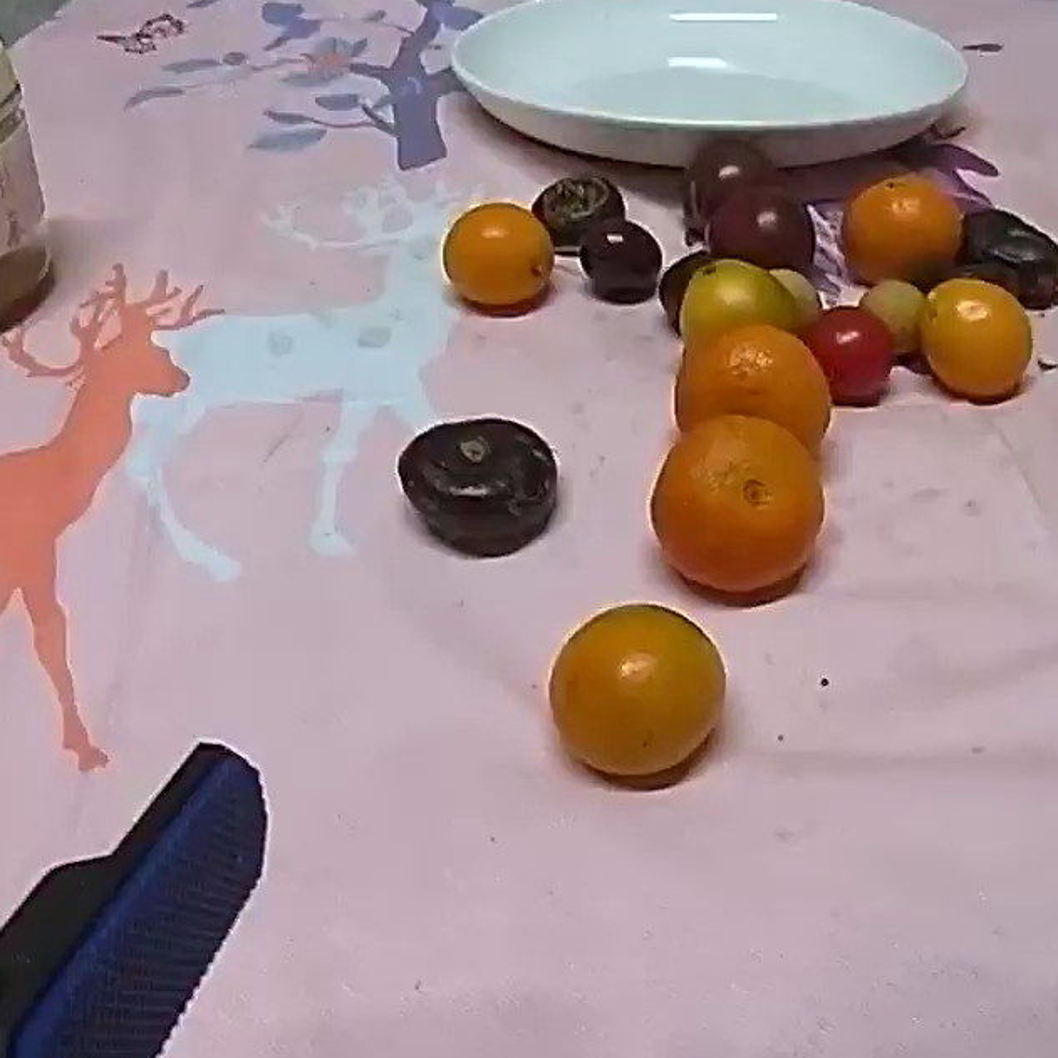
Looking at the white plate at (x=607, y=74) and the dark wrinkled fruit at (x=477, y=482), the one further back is the white plate.
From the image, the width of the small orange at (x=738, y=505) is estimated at 0.04 m.
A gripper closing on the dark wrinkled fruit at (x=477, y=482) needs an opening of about 0.04 m.
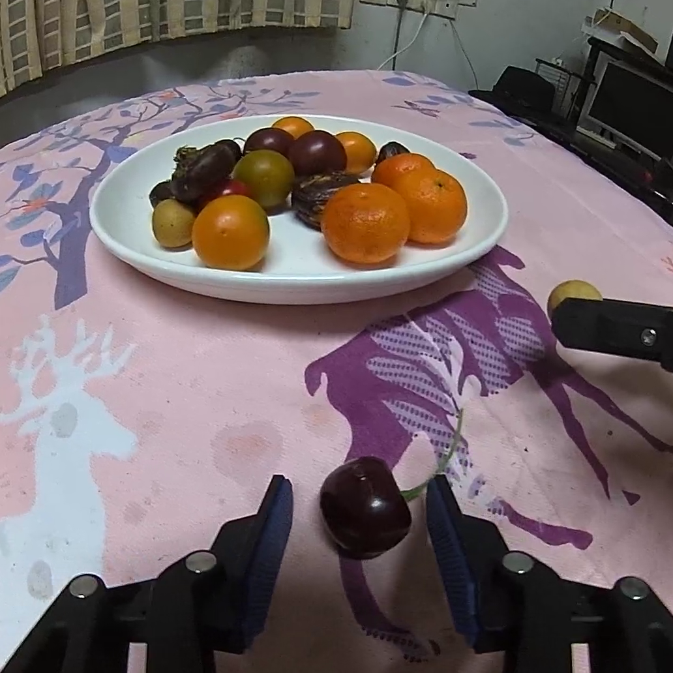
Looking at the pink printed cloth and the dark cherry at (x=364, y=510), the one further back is the pink printed cloth.
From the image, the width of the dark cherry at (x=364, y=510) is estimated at 0.02 m.
